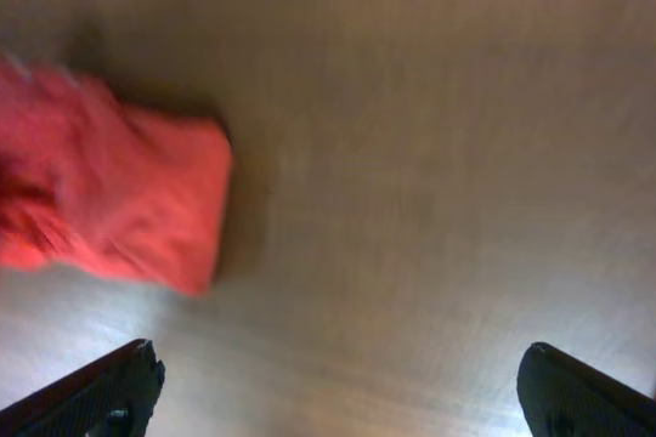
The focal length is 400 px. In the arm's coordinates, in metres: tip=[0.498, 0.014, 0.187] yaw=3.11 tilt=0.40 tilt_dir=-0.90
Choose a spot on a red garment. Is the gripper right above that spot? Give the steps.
Red garment: at (90, 176)
Spot straight below the gripper: (413, 234)
Offset right in the image ≈ -0.209 m
Offset up in the image ≈ 0.040 m
Image right, in the arm's axes = (cos(yaw), sin(yaw)) = (cos(3.11), sin(3.11)) = (-1.000, 0.032)
Image up, in the arm's axes = (-sin(yaw), cos(yaw)) = (-0.032, -1.000)
Move = offset right * image right + offset up * image up = -0.209 * (-1.000, 0.032) + 0.040 * (-0.032, -1.000) = (0.208, -0.047) m
Target = tip + move = (0.498, 0.014) + (0.208, -0.047) = (0.706, -0.033) m
Length of the move = sqrt(0.208^2 + (-0.047)^2) = 0.213 m
Lined up (within 0.02 m)? 0.213 >= 0.02, so no
